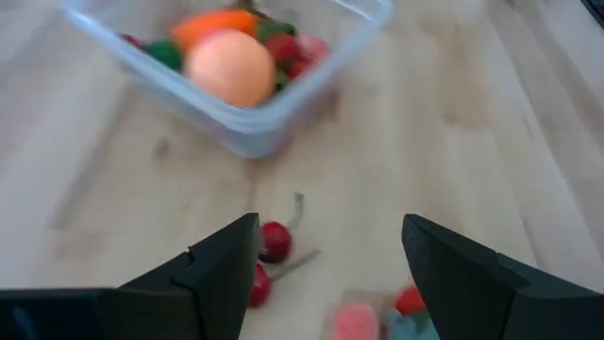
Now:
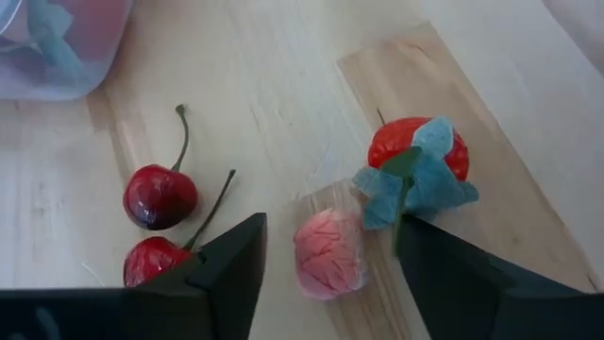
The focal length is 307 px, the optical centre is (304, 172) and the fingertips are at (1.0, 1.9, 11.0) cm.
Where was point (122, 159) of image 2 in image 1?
[250, 203]
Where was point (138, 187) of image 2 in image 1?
[266, 233]
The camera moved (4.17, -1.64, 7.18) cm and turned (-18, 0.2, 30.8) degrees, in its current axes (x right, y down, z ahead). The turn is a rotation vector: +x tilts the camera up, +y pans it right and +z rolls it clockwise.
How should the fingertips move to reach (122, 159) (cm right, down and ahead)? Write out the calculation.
Same point in image 1: (250, 203)
Lens distortion: small
With the camera's turn undone = (250, 203) rotated by (18, -0.2, -30.8) degrees = (247, 134)
Shift in x = 247 − 122 = 125 px
Pixels from centre = 247 − 304 = -57 px
Depth = (focal length × move right − pixels from centre × move ahead) ÷ shift = (307 × 4.17 − (-57) × 7.18) ÷ 125 = (1280.19 − (-409.26)) ÷ 125 = 1689.45 ÷ 125 = 13.5 cm
Right of the camera = (x − centre x) × depth ÷ focal length = (122 − 304) × 13.5 ÷ 307 = -8.0 cm
Down from the camera = (y − centre y) × depth ÷ focal length = (159 − 172) × 13.5 ÷ 307 = -0.6 cm
From the fingertips = (right, down, depth) − fingertips = (-8.0, -0.6, 13.5) − (1.0, 1.9, 11.0) = (-9.0, -2.5, 2.5) cm
Between the fingers? no
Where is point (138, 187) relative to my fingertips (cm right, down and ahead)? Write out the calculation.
Same point in image 1: (266, 233)
Lens distortion: small
With the camera's turn undone = (266, 233) rotated by (18, -0.2, -30.8) degrees = (276, 151)
Shift in x = 276 − 138 = 138 px
Pixels from centre = 276 − 304 = -28 px
Depth = (focal length × move right − pixels from centre × move ahead) ÷ shift = (307 × 4.17 − (-28) × 7.18) ÷ 138 = (1280.19 − (-201.04)) ÷ 138 = 1481.23 ÷ 138 = 10.7 cm
Right of the camera = (x − centre x) × depth ÷ focal length = (138 − 304) × 10.7 ÷ 307 = -5.8 cm
Down from the camera = (y − centre y) × depth ÷ focal length = (187 − 172) × 10.7 ÷ 307 = 0.5 cm
From the fingertips = (right, down, depth) − fingertips = (-5.8, 0.5, 10.7) − (1.0, 1.9, 11.0) = (-6.8, -1.4, -0.3) cm
Between the fingers? no
